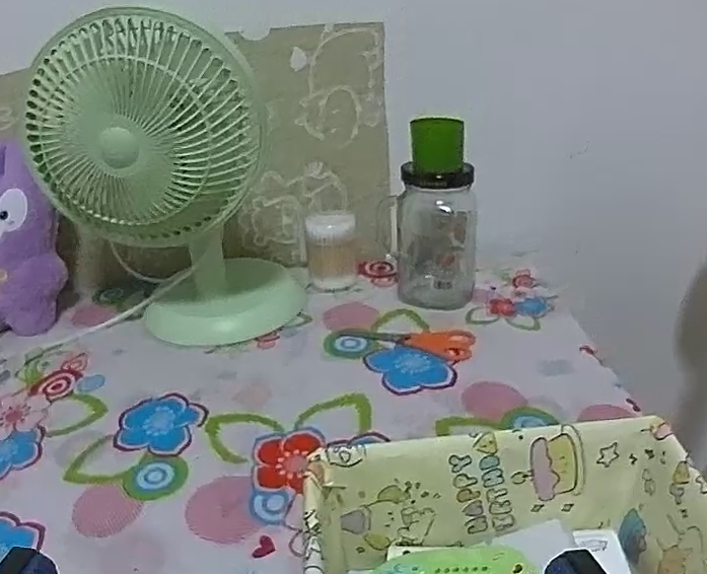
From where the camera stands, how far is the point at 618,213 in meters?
0.77

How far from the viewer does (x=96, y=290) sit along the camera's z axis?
723 mm

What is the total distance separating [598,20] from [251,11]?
40.2 centimetres

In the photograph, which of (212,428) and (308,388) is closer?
(212,428)

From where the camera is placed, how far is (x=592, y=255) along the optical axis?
79.5 cm

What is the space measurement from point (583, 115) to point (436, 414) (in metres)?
0.45

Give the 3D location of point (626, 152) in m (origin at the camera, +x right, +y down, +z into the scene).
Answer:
(0.349, -0.181, 0.738)

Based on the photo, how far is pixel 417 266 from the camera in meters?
0.62

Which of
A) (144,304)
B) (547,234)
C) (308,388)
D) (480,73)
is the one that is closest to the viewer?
(308,388)

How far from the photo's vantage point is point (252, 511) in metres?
0.39

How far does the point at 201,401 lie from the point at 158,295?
17.1 centimetres

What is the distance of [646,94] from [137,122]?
0.60 m

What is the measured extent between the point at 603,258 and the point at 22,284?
2.353ft

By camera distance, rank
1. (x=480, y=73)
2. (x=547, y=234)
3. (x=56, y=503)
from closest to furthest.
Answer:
1. (x=56, y=503)
2. (x=480, y=73)
3. (x=547, y=234)

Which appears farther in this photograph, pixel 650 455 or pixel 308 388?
pixel 308 388

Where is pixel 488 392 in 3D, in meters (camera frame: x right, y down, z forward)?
(0.112, 0.085, 0.502)

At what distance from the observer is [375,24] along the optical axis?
2.138 feet

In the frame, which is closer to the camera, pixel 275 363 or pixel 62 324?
pixel 275 363

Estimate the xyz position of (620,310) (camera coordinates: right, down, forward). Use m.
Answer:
(0.380, 0.024, 0.835)

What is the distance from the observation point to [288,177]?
0.72 m

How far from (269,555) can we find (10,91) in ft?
1.95

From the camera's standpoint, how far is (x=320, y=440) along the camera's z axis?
455 mm

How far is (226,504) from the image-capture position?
0.40m
